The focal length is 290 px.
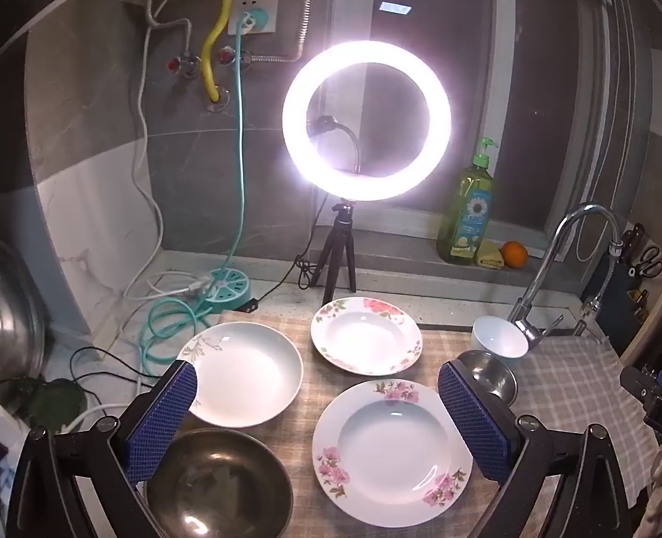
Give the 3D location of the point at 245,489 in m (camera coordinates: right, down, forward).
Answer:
(-0.083, 0.220, 0.218)

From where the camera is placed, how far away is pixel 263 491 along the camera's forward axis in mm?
218

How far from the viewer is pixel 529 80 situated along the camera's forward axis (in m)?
0.492

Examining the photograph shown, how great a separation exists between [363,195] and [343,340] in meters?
0.240

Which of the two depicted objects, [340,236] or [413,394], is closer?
[413,394]

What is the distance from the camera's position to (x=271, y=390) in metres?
0.367

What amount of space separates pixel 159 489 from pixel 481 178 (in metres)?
0.692

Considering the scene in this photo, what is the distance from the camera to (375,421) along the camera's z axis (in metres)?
0.339

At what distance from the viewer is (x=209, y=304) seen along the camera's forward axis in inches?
20.20

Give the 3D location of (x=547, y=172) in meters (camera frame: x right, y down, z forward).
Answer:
(0.634, -0.282, 0.633)

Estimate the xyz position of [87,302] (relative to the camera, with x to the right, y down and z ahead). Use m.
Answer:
(-0.411, 0.053, 0.359)

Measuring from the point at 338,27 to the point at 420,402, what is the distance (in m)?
0.721

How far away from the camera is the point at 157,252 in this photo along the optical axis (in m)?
0.583

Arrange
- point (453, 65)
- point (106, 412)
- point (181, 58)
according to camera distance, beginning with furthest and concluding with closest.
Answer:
1. point (453, 65)
2. point (181, 58)
3. point (106, 412)

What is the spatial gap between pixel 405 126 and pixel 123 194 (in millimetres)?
605

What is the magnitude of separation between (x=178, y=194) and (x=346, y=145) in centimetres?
36.2

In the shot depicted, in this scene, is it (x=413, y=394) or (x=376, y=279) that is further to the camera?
(x=376, y=279)

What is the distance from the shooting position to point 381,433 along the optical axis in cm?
32.6

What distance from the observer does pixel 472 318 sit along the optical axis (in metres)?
0.591

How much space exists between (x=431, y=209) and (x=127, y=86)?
734mm

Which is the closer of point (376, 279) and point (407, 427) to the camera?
point (407, 427)

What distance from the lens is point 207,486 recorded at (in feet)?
0.690

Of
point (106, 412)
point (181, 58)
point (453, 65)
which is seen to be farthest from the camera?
point (453, 65)
